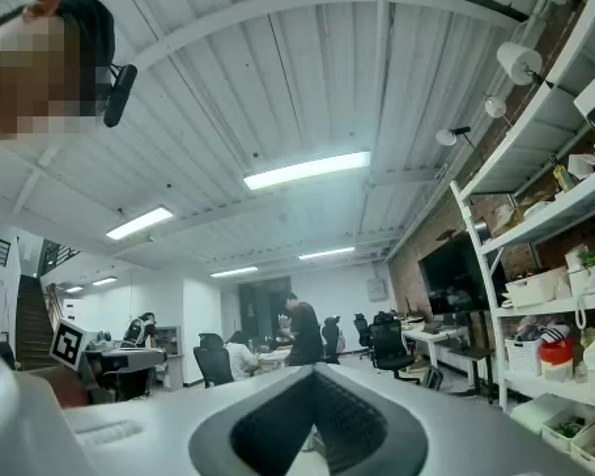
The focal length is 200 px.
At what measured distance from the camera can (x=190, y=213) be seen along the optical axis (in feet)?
9.434

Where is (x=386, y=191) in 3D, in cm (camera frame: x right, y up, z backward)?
(137.2, 75.6, -290.3)

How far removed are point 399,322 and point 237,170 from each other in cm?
312.1

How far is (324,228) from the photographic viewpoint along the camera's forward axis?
3.922 meters

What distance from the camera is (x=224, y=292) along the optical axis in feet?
16.524

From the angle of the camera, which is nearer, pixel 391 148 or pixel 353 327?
pixel 391 148

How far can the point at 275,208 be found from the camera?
3.098 metres

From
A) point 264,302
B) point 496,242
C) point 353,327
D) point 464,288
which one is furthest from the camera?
point 264,302

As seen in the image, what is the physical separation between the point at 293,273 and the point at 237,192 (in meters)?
2.996

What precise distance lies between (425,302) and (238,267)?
4.096 meters

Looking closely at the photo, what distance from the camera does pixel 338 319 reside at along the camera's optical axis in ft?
9.025

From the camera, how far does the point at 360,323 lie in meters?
4.322

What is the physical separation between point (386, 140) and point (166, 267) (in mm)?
4933

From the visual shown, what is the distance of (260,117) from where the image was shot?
1.685m

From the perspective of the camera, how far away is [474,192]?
1107mm

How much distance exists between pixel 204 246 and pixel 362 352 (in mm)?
4469

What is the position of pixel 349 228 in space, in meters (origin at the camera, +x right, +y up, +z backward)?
(1.088, 0.219, -4.043)

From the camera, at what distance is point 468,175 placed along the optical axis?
1.740 metres

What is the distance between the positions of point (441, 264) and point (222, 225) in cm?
325.2

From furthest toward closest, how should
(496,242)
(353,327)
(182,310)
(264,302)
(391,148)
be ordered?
1. (264,302)
2. (353,327)
3. (182,310)
4. (391,148)
5. (496,242)

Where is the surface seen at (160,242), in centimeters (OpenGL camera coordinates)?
(-264.4, -2.2, -345.0)

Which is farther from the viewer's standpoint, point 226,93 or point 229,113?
point 229,113

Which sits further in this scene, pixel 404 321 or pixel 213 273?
pixel 213 273
